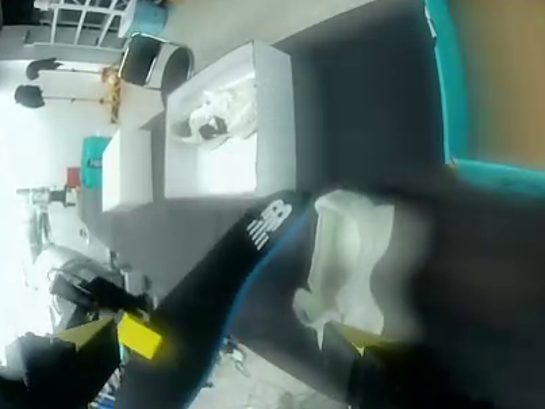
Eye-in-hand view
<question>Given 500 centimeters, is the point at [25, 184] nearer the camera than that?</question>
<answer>yes</answer>
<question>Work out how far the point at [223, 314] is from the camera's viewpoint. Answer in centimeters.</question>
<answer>18.0 centimeters</answer>
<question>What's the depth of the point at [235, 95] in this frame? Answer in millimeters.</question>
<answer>548 millimeters</answer>
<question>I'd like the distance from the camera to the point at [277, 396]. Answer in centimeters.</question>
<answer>159.3 centimeters</answer>
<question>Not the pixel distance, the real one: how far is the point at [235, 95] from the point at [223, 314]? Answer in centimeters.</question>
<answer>47.4 centimeters</answer>
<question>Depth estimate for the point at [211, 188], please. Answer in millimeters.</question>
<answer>738 millimeters</answer>
